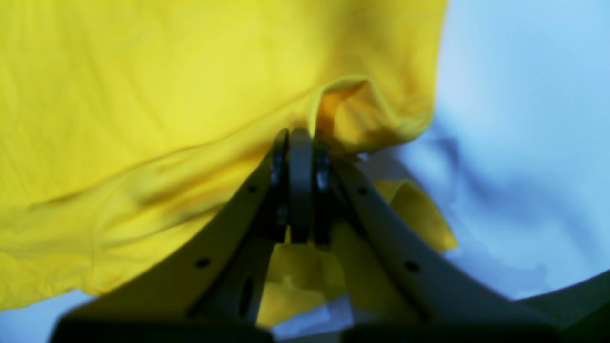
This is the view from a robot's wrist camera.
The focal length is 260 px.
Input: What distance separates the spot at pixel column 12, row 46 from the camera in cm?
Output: approx. 14.1 cm
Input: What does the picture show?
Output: A dark gripper is over a piece of crumpled yellow fabric lying on a pale bluish-white surface.
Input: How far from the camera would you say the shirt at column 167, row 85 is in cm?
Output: approx. 13.6 cm
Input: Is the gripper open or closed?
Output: The gripper looks closed, with its fingertips together.
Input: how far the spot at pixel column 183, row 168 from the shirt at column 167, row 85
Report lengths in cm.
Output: approx. 4.4 cm
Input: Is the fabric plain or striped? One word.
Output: Plain
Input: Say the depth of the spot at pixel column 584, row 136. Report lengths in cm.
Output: approx. 12.4 cm
